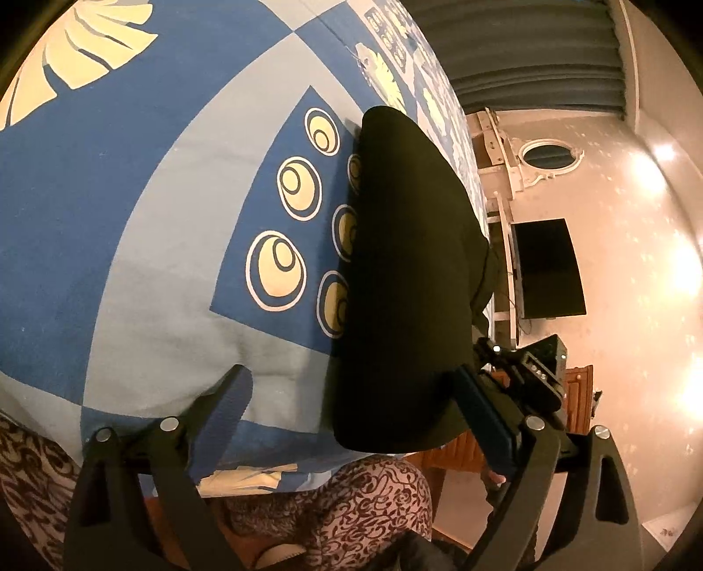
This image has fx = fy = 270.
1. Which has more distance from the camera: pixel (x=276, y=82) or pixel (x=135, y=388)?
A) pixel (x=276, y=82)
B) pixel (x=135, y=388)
A
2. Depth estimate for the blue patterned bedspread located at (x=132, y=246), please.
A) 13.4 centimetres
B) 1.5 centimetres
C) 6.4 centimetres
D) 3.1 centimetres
C
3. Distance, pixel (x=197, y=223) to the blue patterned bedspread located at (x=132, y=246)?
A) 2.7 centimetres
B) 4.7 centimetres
A
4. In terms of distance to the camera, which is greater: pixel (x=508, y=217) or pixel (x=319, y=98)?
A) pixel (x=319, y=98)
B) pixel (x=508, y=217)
B
